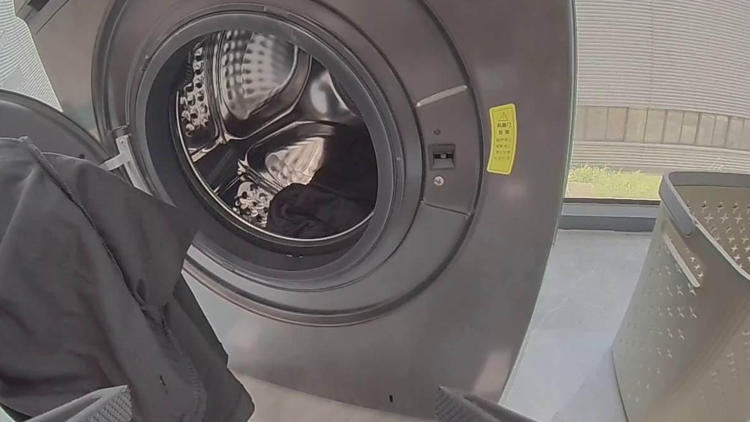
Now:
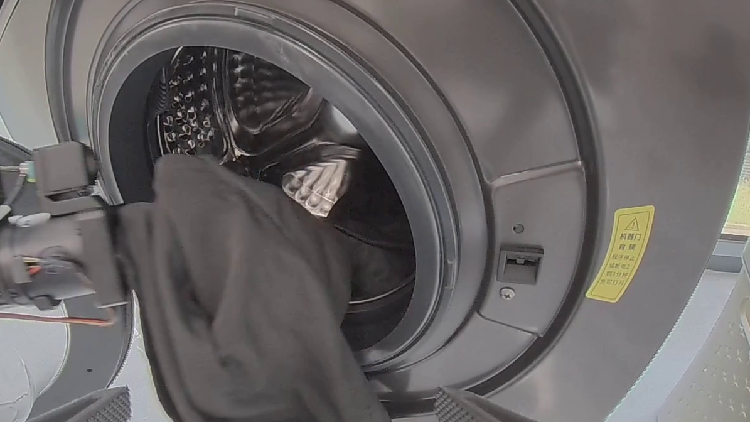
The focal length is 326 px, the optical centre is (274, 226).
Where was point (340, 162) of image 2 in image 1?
[318, 139]
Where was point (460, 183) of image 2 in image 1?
[397, 105]
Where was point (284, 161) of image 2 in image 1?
[268, 142]
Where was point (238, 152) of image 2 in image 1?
[228, 137]
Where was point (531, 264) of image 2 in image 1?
[449, 156]
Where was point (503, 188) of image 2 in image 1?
[423, 106]
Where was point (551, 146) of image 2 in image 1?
[445, 76]
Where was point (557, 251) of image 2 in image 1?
[463, 144]
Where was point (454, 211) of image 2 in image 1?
[396, 125]
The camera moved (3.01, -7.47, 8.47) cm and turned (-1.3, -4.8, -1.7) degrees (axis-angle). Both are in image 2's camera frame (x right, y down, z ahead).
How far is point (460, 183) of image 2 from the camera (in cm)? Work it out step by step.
Match in image 1: (397, 105)
Lens distortion: too large to triangulate
Estimated depth ≈ 13.7 cm
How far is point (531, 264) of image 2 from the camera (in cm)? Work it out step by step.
Match in image 1: (449, 156)
Lens distortion: too large to triangulate
Estimated depth ≈ 13.4 cm
